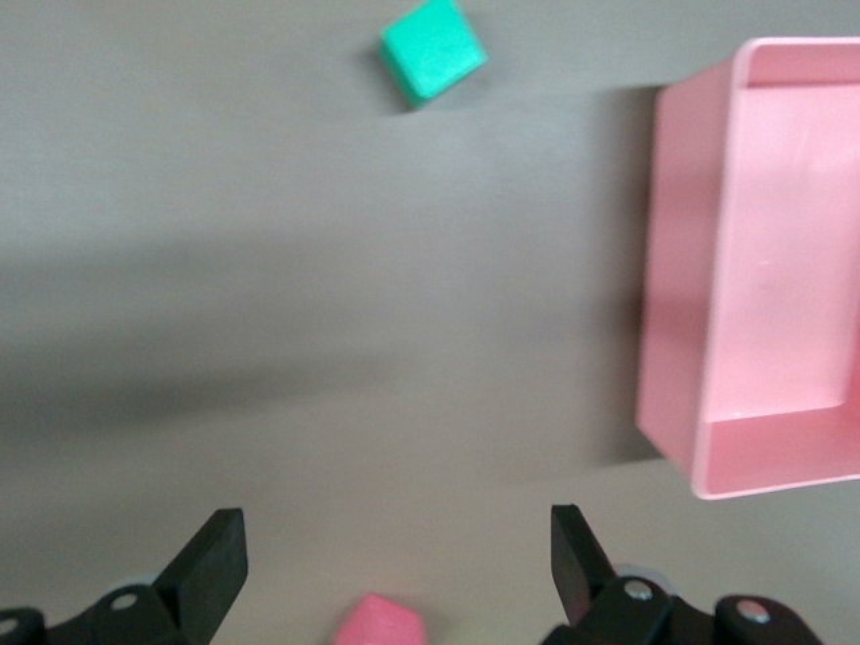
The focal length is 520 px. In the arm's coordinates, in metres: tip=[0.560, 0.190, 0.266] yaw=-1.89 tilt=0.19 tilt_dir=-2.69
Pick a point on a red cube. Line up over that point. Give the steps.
Red cube: pixel (375, 624)
Going straight down, the gripper lands at: (373, 319)
Offset right in the picture ≈ -0.012 m
Offset up in the picture ≈ -0.277 m
Picture right, in the arm's axes = (cos(yaw), sin(yaw)) = (cos(-1.89), sin(-1.89)) = (-0.314, -0.949)
Picture up, in the arm's axes = (-sin(yaw), cos(yaw)) = (0.949, -0.314)
Move = offset right · picture right + offset up · picture up = -0.012 · (-0.314, -0.949) + (-0.277) · (0.949, -0.314) = (-0.259, 0.098) m
Goal = tip + move = (0.560, 0.190) + (-0.259, 0.098) = (0.301, 0.288) m
Length of the move = √((-0.259)² + 0.098²) = 0.277 m
Lined up before moving (within 0.02 m)? 0.277 ≥ 0.02, so no
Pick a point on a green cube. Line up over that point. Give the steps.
Green cube: pixel (430, 50)
Going straight down, the gripper lands at: (373, 319)
Offset right in the picture ≈ 0.042 m
Offset up in the picture ≈ 0.186 m
Picture right, in the arm's axes = (cos(yaw), sin(yaw)) = (cos(-1.89), sin(-1.89)) = (-0.314, -0.949)
Picture up, in the arm's axes = (-sin(yaw), cos(yaw)) = (0.949, -0.314)
Move = offset right · picture right + offset up · picture up = 0.042 · (-0.314, -0.949) + 0.186 · (0.949, -0.314) = (0.163, -0.098) m
Goal = tip + move = (0.560, 0.190) + (0.163, -0.098) = (0.723, 0.092) m
Length of the move = √(0.163² + (-0.098)²) = 0.190 m
Lined up before moving (within 0.02 m)? 0.190 ≥ 0.02, so no
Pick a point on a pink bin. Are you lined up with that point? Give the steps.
Pink bin: pixel (677, 294)
Going straight down, the gripper lands at: (373, 319)
Offset right in the picture ≈ 0.232 m
Offset up in the picture ≈ 0.020 m
Picture right, in the arm's axes = (cos(yaw), sin(yaw)) = (cos(-1.89), sin(-1.89)) = (-0.314, -0.949)
Picture up, in the arm's axes = (-sin(yaw), cos(yaw)) = (0.949, -0.314)
Move = offset right · picture right + offset up · picture up = 0.232 · (-0.314, -0.949) + 0.020 · (0.949, -0.314) = (-0.054, -0.226) m
Goal = tip + move = (0.560, 0.190) + (-0.054, -0.226) = (0.506, -0.036) m
Length of the move = √((-0.054)² + (-0.226)²) = 0.232 m
Lined up (within 0.02 m)? 0.232 ≥ 0.02, so no
